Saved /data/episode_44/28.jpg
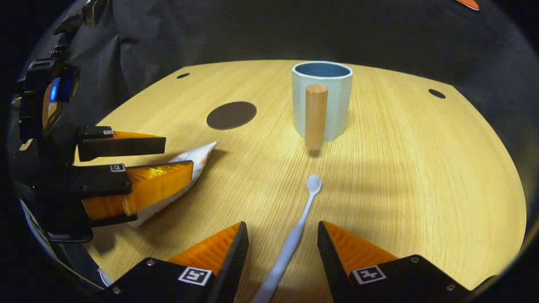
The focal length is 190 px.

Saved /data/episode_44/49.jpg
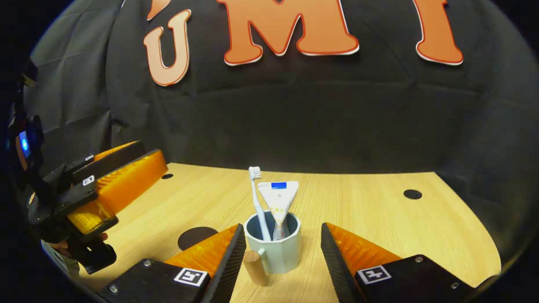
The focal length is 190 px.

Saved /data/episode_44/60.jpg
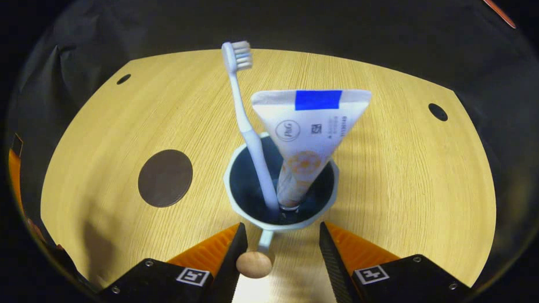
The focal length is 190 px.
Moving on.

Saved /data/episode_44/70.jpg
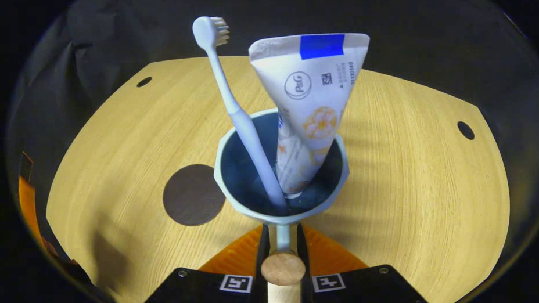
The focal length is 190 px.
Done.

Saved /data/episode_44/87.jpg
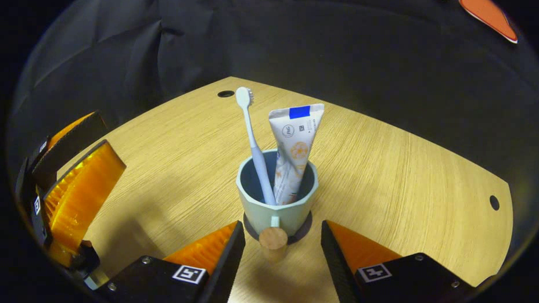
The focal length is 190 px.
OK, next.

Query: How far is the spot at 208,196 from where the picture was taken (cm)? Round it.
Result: 26 centimetres
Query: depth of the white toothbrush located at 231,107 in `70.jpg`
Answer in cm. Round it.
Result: 10 centimetres
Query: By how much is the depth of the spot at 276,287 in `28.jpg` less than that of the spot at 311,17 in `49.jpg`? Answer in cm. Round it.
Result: 24 centimetres
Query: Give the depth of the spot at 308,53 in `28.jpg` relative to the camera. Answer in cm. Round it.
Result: 52 centimetres
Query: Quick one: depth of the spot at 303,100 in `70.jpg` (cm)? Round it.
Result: 7 centimetres
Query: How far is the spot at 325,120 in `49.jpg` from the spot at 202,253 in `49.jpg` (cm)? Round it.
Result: 50 centimetres
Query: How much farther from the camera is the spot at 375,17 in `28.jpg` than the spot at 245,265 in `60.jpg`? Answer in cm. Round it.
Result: 22 centimetres
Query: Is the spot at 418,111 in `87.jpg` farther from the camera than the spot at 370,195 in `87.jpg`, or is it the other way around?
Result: the spot at 418,111 in `87.jpg`
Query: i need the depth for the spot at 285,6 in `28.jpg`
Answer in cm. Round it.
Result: 39 centimetres
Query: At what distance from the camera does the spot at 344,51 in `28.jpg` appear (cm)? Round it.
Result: 47 centimetres
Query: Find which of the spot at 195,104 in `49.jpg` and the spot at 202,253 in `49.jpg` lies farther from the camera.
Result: the spot at 195,104 in `49.jpg`
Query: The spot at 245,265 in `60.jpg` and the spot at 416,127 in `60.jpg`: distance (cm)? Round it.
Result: 35 centimetres
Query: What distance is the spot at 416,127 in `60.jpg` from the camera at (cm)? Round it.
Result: 26 centimetres
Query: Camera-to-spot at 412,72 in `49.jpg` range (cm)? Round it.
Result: 35 centimetres
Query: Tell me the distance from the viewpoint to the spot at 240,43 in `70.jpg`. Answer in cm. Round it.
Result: 38 centimetres
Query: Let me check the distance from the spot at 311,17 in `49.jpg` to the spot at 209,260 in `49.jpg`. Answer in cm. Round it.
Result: 58 centimetres
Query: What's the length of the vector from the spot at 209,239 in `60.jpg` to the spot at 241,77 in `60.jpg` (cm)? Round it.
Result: 33 centimetres
